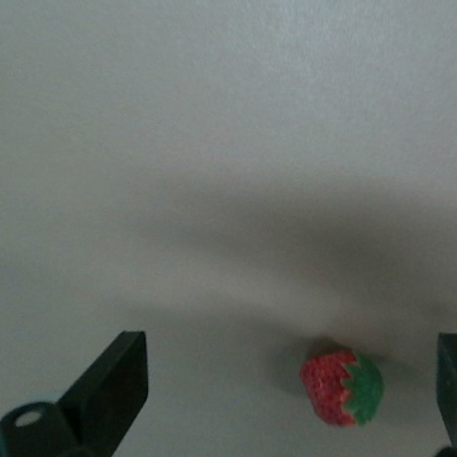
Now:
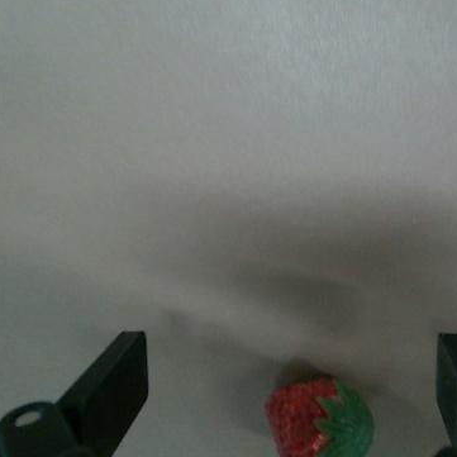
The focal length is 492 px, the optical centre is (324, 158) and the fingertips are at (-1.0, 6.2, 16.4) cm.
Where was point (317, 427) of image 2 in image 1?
[343, 384]
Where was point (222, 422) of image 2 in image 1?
[265, 387]
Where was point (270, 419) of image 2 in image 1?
[304, 382]
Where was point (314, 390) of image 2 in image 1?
[338, 358]
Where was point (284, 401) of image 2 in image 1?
[315, 368]
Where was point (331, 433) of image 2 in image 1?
[352, 389]
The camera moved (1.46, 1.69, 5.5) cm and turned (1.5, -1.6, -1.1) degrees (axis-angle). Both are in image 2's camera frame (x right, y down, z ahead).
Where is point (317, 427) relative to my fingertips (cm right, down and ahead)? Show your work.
Same point in image 1: (343, 384)
Lens distortion: small
Corrected for the turn = (343, 384) rotated by (-1.5, 1.6, 1.1) degrees = (353, 401)
Parallax in x = 353 - 317 = 36 px
Pixels from centre = 353 - 324 = 29 px
Depth = (focal length * move right - pixels from centre * move ahead) / parallax = (492 * 1.46 - 29 * 5.5) / 36 = (718.32 - 159.5) / 36 = 558.82 / 36 = 15.5 cm
Right of the camera = (x - centre x) * depth / focal length = (317 - 324) * 15.5 / 492 = -0.2 cm
Down from the camera = (y - centre y) * depth / focal length = (427 - 158) * 15.5 / 492 = 8.5 cm
Offset = (right, down, depth) - fingertips = (-0.2, 8.5, 15.5) - (-1.0, 6.2, 16.4) = (0.8, 2.3, -0.9) cm
Between the fingers? no
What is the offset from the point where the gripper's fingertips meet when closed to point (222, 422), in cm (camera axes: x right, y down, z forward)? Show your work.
Same point in image 1: (265, 387)
Lens distortion: small
Corrected for the turn = (265, 387) rotated by (-1.5, 1.6, 1.1) degrees = (274, 401)
Parallax in x = 274 - 222 = 52 px
Pixels from centre = 274 - 324 = -50 px
Depth = (focal length * move right - pixels from centre * move ahead) / parallax = (492 * 1.46 - (-50) * 5.5) / 52 = (718.32 - (-275)) / 52 = 993.32 / 52 = 19.1 cm
Right of the camera = (x - centre x) * depth / focal length = (222 - 324) * 19.1 / 492 = -4.0 cm
Down from the camera = (y - centre y) * depth / focal length = (422 - 158) * 19.1 / 492 = 10.2 cm
Offset = (right, down, depth) - fingertips = (-4.0, 10.2, 19.1) - (-1.0, 6.2, 16.4) = (-3.0, 4.0, 2.7) cm
Between the fingers? no
